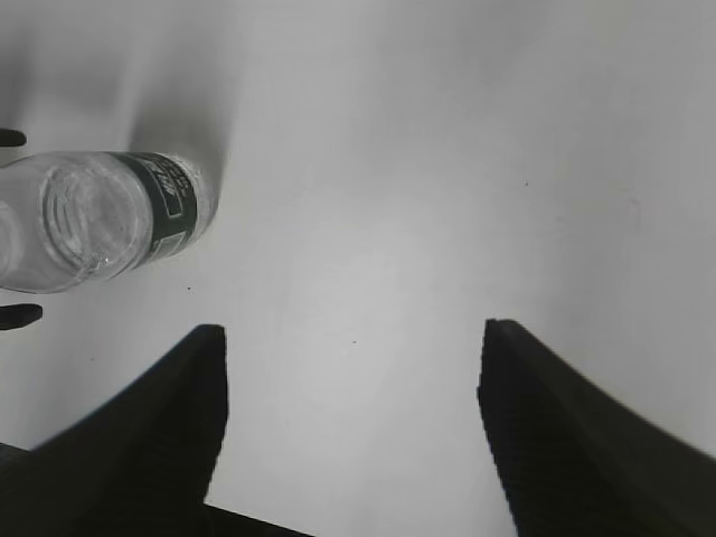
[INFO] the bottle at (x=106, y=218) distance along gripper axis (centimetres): 10.4
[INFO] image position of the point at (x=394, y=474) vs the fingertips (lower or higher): lower
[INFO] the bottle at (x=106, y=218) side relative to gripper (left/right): left
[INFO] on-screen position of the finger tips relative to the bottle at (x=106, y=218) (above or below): below
